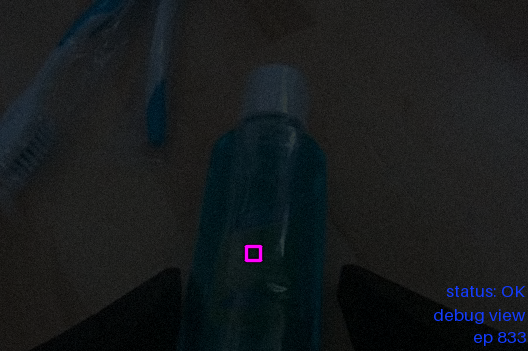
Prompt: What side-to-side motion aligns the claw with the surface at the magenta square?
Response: left by 5 mm

